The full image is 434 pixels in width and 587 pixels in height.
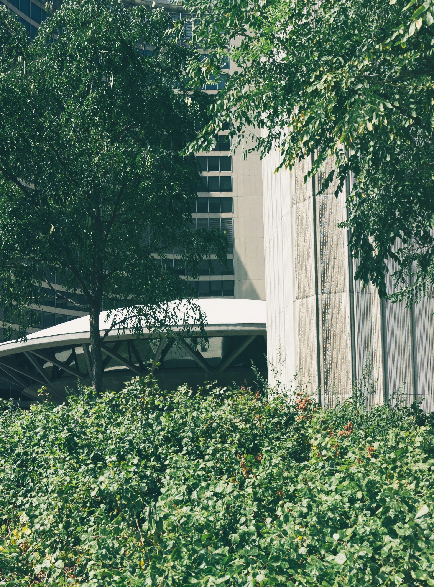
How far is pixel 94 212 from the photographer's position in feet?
44.3

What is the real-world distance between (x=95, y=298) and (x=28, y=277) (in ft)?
4.94

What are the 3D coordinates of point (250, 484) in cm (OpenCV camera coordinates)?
(26, 150, 469)

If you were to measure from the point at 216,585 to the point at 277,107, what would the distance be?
21.3 ft

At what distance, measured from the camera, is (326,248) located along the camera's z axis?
13453mm

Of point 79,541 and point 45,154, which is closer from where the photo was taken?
point 79,541

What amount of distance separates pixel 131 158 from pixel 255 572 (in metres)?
11.5

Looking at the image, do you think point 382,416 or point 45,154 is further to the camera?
point 45,154

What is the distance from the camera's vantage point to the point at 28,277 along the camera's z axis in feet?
43.9

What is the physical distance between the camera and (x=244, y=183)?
5819 cm

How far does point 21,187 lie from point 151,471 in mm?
9837

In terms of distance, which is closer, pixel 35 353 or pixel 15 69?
pixel 15 69

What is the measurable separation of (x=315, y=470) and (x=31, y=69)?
462 inches

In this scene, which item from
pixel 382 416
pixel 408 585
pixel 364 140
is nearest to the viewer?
pixel 408 585

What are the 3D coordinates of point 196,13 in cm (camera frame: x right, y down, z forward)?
(-32, -434, 996)

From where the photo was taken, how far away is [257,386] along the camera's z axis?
629 inches

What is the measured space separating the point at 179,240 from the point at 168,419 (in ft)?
27.2

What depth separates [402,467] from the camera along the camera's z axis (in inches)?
210

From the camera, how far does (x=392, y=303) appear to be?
42.9 ft

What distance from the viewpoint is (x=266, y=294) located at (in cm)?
2146

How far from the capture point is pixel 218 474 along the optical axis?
17.9ft

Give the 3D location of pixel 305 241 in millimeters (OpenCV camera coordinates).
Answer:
(1988, -1119, 13881)

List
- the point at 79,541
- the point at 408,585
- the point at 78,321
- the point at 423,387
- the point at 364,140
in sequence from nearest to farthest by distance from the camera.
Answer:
the point at 408,585
the point at 79,541
the point at 364,140
the point at 423,387
the point at 78,321
